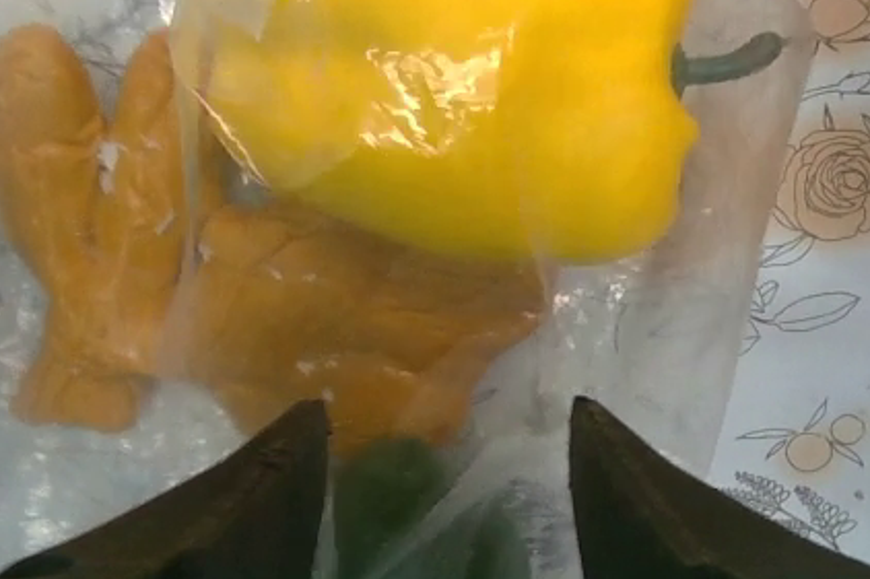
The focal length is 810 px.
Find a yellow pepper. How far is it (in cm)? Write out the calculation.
Position in the image: (442, 71)
Endpoints: (215, 38), (679, 38)
Size in pixels = 679 − 215 = 464 px
Actual size ≈ 7.4 cm
Depth = focal length × actual size / size in pixels = 810 × 7.4 / 464 = 12.9 cm
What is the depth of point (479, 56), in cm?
11.7
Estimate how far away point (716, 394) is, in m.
0.200
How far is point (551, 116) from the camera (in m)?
0.121
